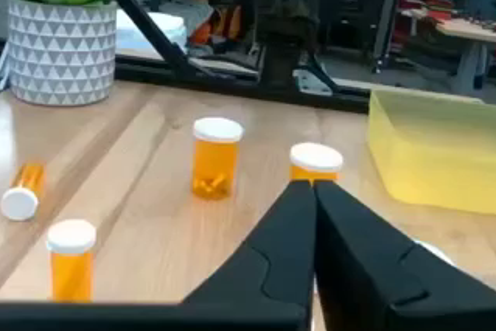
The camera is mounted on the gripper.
Measured side to side, is the pill bottle located at 218,132 larger than 60mm? Answer yes or no.
No
How far is it from the pill bottle located at 218,132 over to the cap located at 314,157, in millimeters? Tell me briefly.
Roughly 89mm.
Please tell me how long the pill bottle located at 218,132 is. I need it in millimeters. Answer in a sentence.
I'd guess 73mm.
